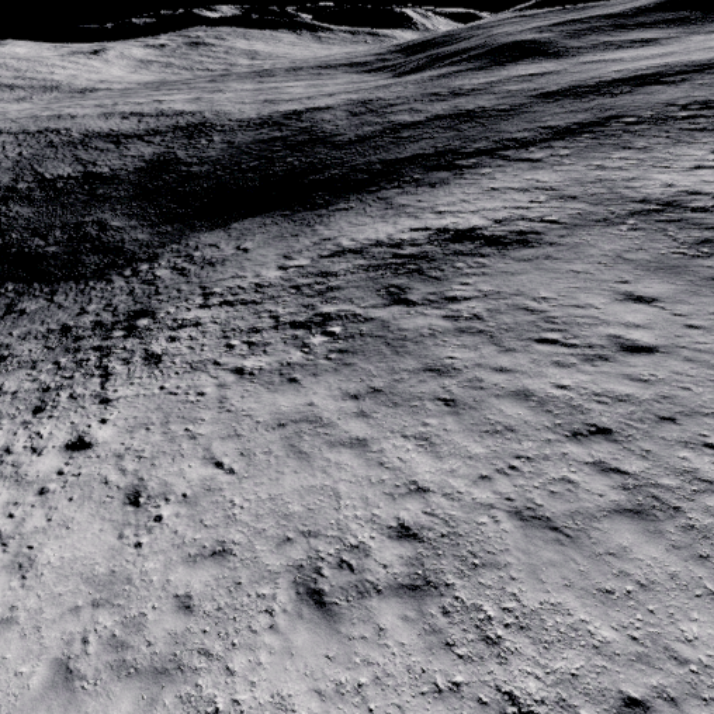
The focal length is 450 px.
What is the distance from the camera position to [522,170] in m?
29.9

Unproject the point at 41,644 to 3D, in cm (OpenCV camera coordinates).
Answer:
(-559, 508, 841)

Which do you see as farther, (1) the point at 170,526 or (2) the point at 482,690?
(1) the point at 170,526

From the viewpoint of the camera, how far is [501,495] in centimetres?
885

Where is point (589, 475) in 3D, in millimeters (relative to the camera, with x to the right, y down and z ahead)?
(4532, 2289, 8758)

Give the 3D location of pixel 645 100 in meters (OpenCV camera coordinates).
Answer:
(24.71, -21.96, 36.71)

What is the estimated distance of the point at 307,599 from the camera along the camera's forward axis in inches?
312

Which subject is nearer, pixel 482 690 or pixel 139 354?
pixel 482 690

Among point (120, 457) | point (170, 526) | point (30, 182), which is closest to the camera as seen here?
point (170, 526)

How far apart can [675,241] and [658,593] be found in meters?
14.9

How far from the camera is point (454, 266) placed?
1998 centimetres

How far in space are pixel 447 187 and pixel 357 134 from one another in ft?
84.7

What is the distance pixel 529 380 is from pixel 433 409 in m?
2.67

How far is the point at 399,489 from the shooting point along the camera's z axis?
31.6 feet

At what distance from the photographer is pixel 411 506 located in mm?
9158

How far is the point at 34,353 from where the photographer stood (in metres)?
26.6

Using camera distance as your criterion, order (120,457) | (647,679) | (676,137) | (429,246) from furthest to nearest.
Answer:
(676,137), (429,246), (120,457), (647,679)

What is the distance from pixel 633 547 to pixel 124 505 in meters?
11.0

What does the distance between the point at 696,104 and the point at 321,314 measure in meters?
34.8

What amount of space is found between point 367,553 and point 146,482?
675 cm

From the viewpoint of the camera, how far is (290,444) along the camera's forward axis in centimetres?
1195

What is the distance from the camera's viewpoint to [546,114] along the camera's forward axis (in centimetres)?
4115

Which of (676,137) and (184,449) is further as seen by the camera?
(676,137)
